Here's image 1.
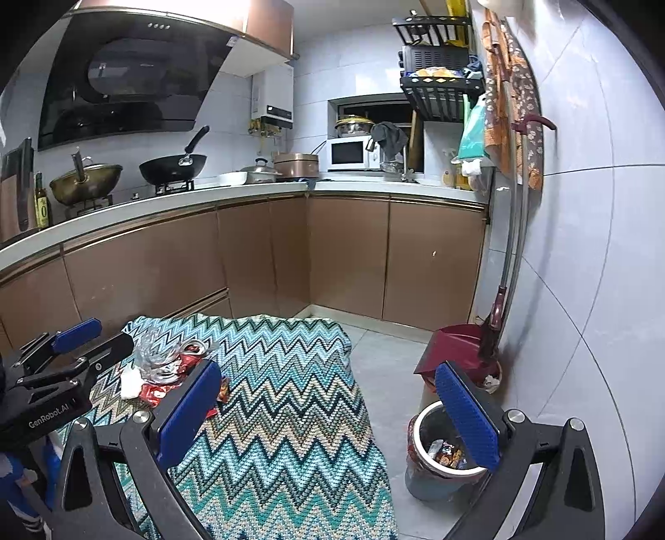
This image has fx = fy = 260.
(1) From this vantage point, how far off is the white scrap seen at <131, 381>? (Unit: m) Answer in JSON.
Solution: {"answer_m": 0.340}
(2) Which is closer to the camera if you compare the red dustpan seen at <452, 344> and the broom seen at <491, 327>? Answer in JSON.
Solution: {"answer": "broom"}
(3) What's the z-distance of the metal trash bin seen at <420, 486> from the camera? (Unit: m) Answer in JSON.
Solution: {"answer_m": 0.511}
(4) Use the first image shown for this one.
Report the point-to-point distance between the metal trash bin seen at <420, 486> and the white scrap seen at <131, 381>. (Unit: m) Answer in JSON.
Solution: {"answer_m": 0.735}
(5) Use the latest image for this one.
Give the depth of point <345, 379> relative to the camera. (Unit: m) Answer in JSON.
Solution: {"answer_m": 0.440}
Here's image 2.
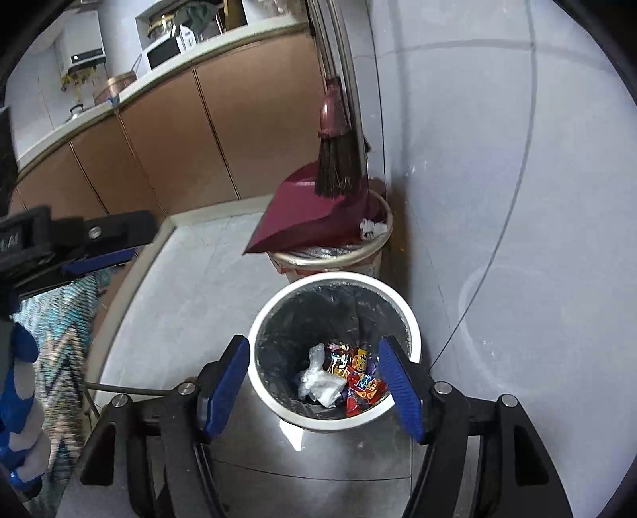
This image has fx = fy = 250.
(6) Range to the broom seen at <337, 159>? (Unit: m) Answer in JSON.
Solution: {"answer_m": 0.310}
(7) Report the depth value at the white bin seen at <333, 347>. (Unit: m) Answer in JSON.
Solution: {"answer_m": 0.455}
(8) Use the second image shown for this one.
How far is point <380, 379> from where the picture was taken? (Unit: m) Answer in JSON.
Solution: {"answer_m": 0.374}
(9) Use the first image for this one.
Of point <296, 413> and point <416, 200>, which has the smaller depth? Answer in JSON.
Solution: {"answer": "point <296, 413>"}
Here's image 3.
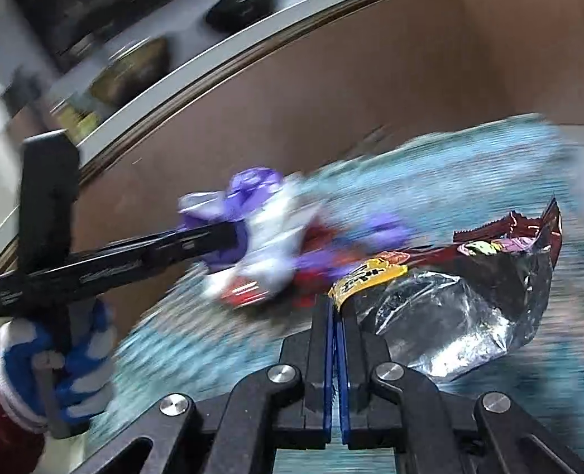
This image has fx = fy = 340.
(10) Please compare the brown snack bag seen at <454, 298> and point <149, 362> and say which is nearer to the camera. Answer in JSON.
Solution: {"answer": "brown snack bag seen at <454, 298>"}
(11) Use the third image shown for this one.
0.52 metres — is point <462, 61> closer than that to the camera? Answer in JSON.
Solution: {"answer": false}
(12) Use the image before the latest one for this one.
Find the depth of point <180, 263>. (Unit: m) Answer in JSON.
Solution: {"answer_m": 0.947}
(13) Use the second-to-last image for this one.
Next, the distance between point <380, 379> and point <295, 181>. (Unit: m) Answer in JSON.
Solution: {"answer_m": 0.487}
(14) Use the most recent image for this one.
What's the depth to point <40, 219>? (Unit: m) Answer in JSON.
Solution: {"answer_m": 0.160}
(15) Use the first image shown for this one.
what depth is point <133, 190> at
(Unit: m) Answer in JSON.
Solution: {"answer_m": 0.921}
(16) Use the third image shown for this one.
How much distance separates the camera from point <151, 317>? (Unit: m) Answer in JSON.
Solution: {"answer_m": 0.572}
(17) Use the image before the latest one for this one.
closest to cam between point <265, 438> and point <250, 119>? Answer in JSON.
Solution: {"answer": "point <265, 438>"}
